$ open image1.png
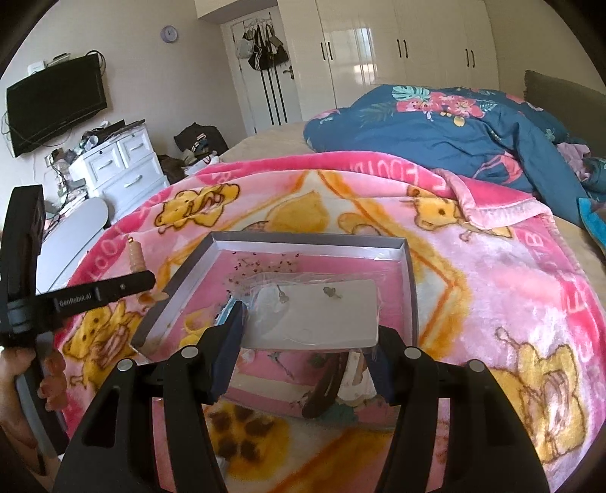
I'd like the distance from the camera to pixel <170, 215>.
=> Around 19.7 inches
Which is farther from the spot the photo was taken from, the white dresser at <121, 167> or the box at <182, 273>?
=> The white dresser
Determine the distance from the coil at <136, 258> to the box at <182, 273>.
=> Around 5.0 inches
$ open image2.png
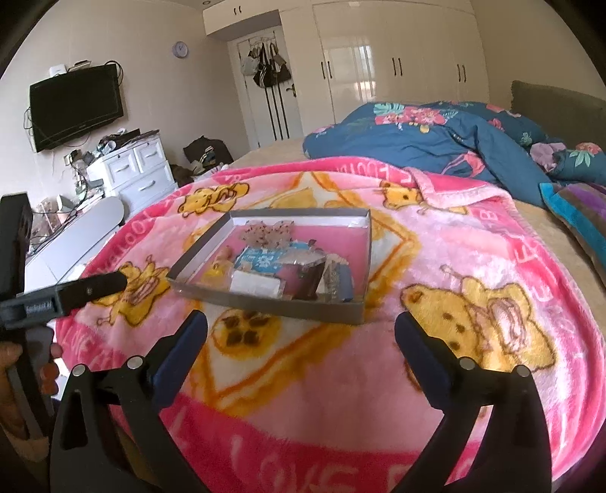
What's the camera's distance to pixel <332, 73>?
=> Around 80.7 inches
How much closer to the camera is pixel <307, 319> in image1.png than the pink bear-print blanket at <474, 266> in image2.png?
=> 7.0 inches
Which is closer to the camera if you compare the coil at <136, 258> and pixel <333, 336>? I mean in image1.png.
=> Pixel <333, 336>
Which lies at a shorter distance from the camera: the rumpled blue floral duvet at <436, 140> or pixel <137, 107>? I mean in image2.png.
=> The rumpled blue floral duvet at <436, 140>
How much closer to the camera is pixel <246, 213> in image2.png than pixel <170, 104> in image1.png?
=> 46.2 inches
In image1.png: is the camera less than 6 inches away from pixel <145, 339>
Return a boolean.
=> False
